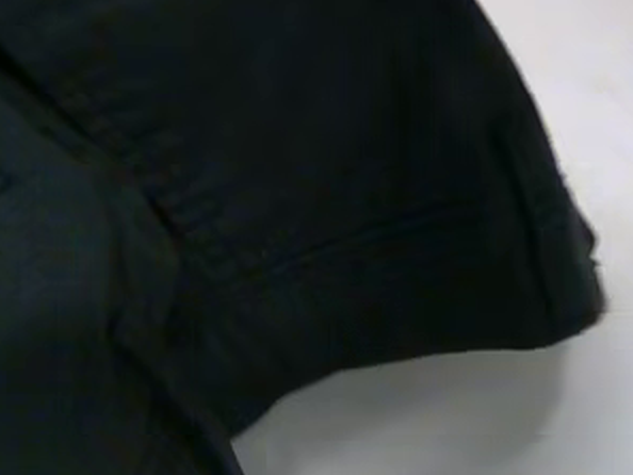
The distance of the surface at (x=239, y=414) from the surface at (x=627, y=241) is about 186 mm.
The range from the camera to the surface at (x=514, y=467) is 254 mm.
In the real scene, the surface at (x=593, y=45) and the surface at (x=514, y=467) are separated by 281 mm, point to point.
From the lens, the surface at (x=627, y=241) is about 340 mm away.
The surface at (x=401, y=390) and the surface at (x=593, y=152) sit about 175 mm from each other.
The surface at (x=593, y=152) appears at a camera distance of 379 mm.
